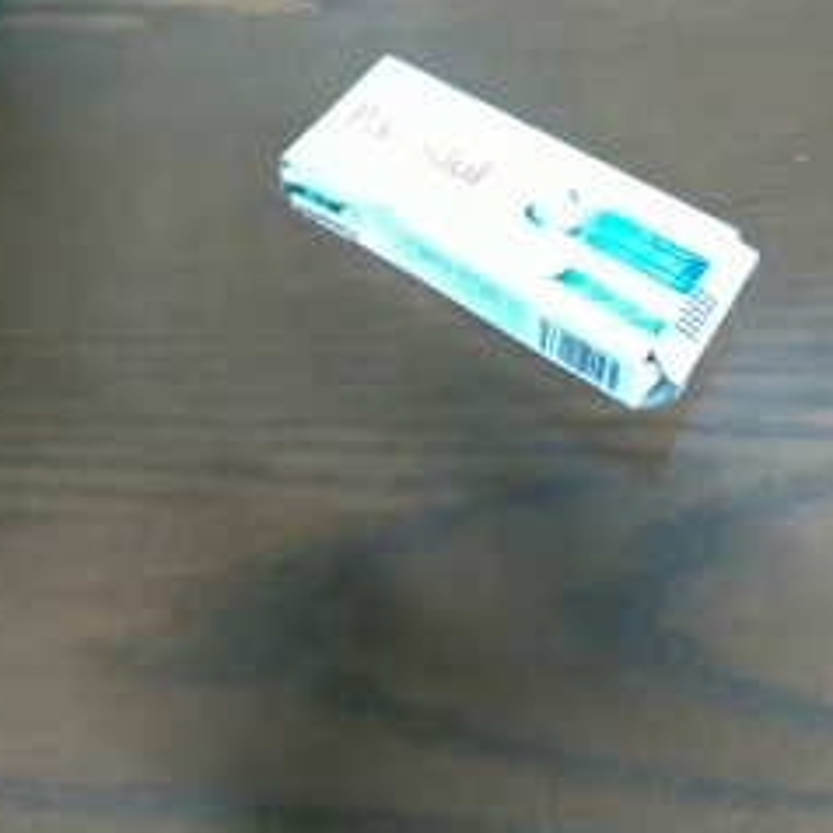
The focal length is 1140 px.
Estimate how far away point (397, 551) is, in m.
0.292
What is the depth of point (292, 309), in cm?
33.3
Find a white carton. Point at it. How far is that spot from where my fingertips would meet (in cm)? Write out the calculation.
Where the fingertips would meet: at (398, 692), depth ≈ 9.5 cm
White carton: at (586, 264), depth ≈ 30.1 cm
Ahead = object depth - fingertip depth = 30.1 - 9.5 = 20.6 cm
Right of the fingertips ≈ 4.8 cm
Down from the fingertips ≈ -4.1 cm
Straight-line distance = sqrt(ahead^2 + right^2 + down^2) = sqrt(20.6^2 + 4.8^2 + (-4.1)^2) = 21.5 cm
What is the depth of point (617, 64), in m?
0.371
